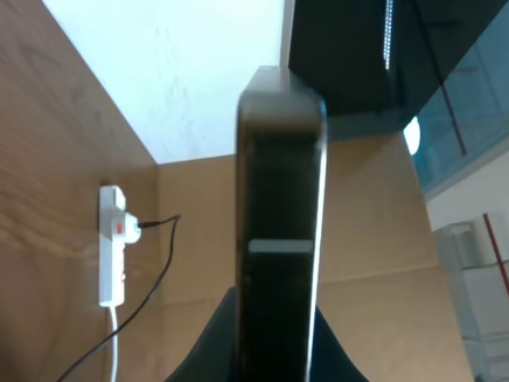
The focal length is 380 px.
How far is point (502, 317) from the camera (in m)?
2.96
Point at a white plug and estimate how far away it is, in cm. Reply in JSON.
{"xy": [120, 231], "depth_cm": 63.8}
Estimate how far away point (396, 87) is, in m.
0.97
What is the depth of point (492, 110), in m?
2.48
